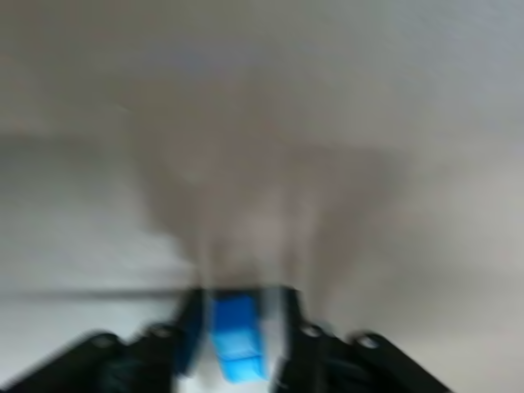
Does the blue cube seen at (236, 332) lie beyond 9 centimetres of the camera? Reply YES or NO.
YES
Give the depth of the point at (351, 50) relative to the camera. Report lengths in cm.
approx. 11.1 centimetres
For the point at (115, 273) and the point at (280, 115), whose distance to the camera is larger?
the point at (115, 273)
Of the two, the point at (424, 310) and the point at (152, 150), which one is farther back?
the point at (424, 310)
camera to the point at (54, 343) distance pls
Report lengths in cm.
approx. 15.9 centimetres
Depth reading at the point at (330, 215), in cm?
approx. 13.9 centimetres
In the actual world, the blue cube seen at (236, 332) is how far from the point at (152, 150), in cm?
approx. 7.9 centimetres
